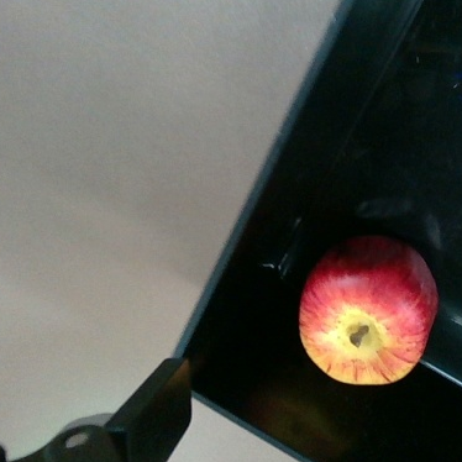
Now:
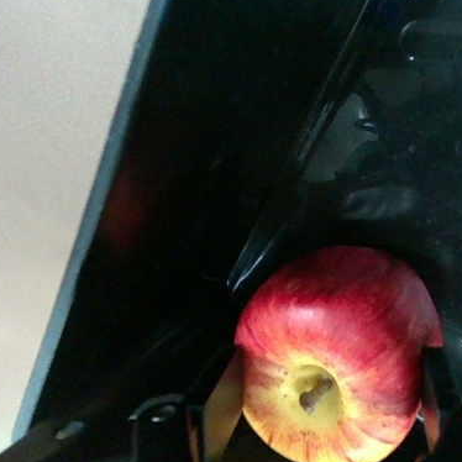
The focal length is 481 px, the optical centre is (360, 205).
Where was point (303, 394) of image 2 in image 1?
[351, 335]
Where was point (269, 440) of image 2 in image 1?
[328, 369]
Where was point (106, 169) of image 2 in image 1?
[262, 182]
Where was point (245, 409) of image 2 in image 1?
[309, 349]
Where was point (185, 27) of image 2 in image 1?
[310, 103]
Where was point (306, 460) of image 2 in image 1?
[355, 379]
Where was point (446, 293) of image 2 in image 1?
[444, 268]
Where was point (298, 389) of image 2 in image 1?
[347, 332]
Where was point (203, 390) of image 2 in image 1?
on the gripper
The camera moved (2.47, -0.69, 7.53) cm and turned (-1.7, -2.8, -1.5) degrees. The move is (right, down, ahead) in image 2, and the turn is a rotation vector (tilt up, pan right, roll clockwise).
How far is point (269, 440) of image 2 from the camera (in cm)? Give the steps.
In image 1: (328, 369)
Lens distortion: small
Without the rotation = (328, 369) rotated by (1.7, 2.8, 1.5) degrees = (348, 352)
Shift in y = 352 - 440 = -88 px
Pixels from centre = 352 - 205 = 147 px
Depth = (focal length * move down - pixels from centre * move ahead) / shift = (481 * (-0.69) - 147 * 7.53) / (-88) = (-331.89 - 1106.91) / (-88) = -1438.8 / (-88) = 16.3 cm
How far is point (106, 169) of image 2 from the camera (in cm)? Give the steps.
In image 1: (262, 182)
Lens distortion: small
Without the rotation = (262, 182) rotated by (1.7, 2.8, 1.5) degrees = (287, 166)
Shift in x = 287 - 106 = 181 px
Pixels from centre = 287 - 360 = -73 px
Depth = (focal length * move right - pixels from centre * move ahead) / shift = (481 * 2.47 - (-73) * 7.53) / 181 = (1188.07 - (-549.69)) / 181 = 1737.76 / 181 = 9.6 cm
